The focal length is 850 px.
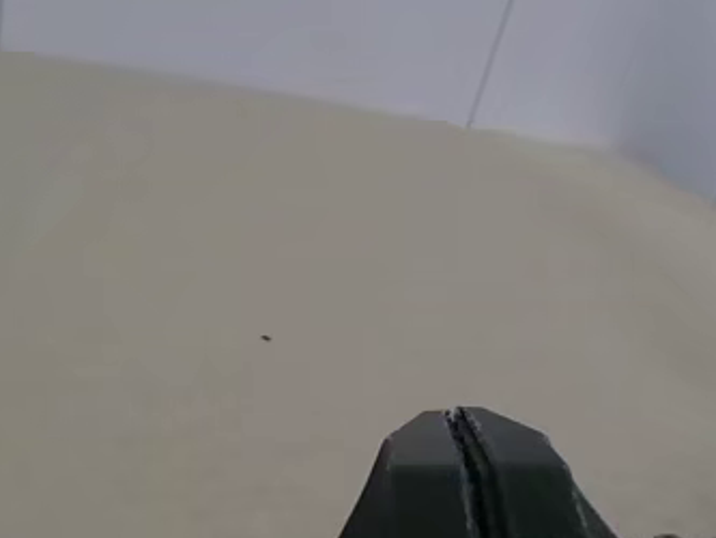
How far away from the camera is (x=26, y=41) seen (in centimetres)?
55.5

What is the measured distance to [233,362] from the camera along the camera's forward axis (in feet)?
0.854

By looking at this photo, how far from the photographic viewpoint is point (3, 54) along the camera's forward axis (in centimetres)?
51.2

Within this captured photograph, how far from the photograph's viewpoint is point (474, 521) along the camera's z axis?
70 mm

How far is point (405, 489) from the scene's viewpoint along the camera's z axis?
0.074 m

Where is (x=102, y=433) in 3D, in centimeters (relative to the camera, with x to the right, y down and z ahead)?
(-6.4, 4.2, 21.0)

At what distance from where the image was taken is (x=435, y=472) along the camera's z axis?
0.250ft

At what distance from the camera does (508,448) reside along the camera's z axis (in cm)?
7.9

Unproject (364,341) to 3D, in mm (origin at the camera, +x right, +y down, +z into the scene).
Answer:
(2, 26, 299)

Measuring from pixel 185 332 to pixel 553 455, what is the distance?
20.4 centimetres

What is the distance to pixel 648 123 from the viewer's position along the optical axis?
86.2 cm

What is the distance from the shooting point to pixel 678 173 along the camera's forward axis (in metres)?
0.906

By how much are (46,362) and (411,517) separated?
0.185m

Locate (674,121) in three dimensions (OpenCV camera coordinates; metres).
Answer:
(0.324, -0.151, 0.875)
